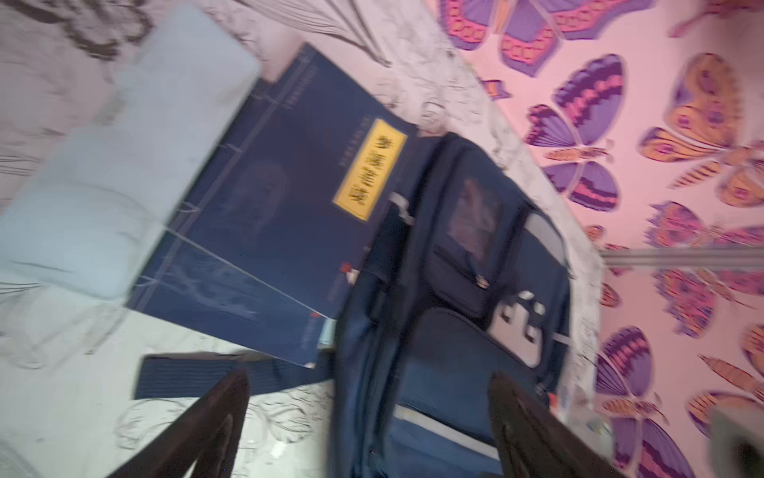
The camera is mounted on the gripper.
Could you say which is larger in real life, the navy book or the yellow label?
the navy book
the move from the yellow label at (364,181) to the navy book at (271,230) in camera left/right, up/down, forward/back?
left by 2.7 in; down by 1.6 in; back by 1.4 in
